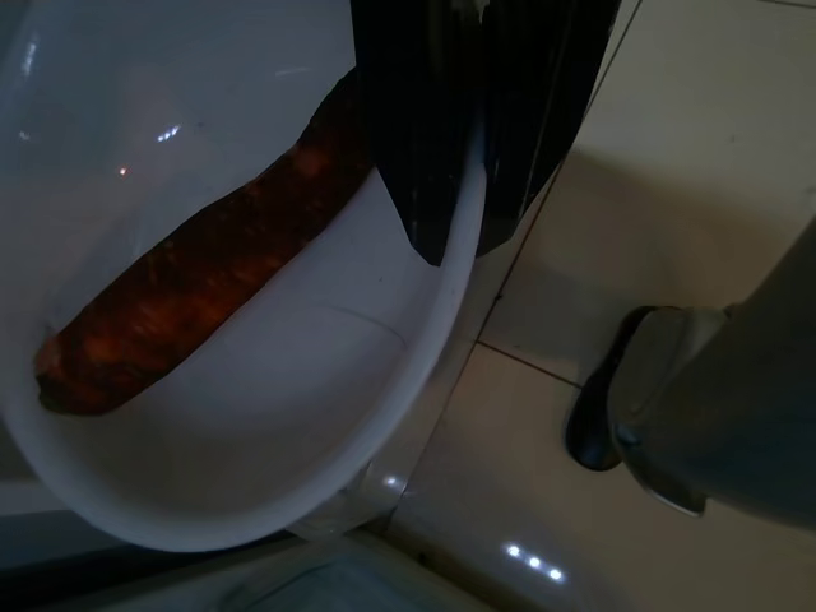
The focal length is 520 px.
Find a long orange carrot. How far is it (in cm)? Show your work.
Pixel: (191, 293)
Opposite edges: (185, 220), (252, 296)
Size in pixels = √((252 - 185)² + (296 - 220)²) = 101 px
Physical size ≈ 2.2 cm
Distance = focal length × physical size / size in pixels = 520 × 2.2 / 101 = 11.3 cm
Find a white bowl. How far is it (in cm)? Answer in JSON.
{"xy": [255, 446], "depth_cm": 11.4}
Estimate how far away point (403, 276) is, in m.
0.11
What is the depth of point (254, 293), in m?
0.12
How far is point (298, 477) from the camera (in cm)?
8.5
